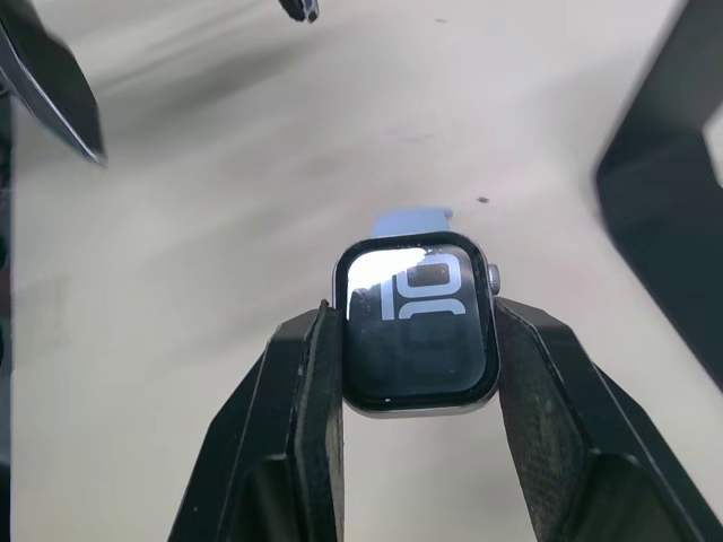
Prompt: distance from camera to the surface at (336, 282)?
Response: 0.102 meters

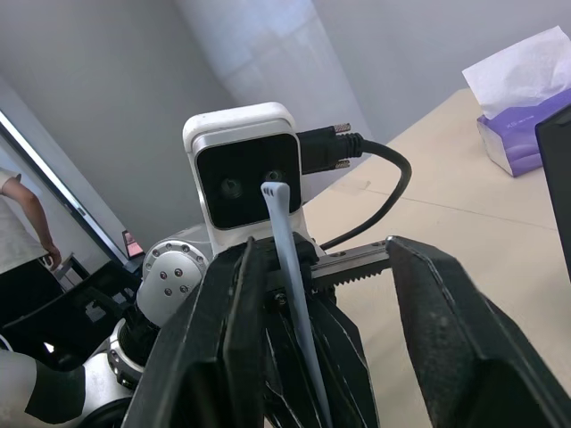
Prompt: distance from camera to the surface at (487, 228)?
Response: 0.372 meters

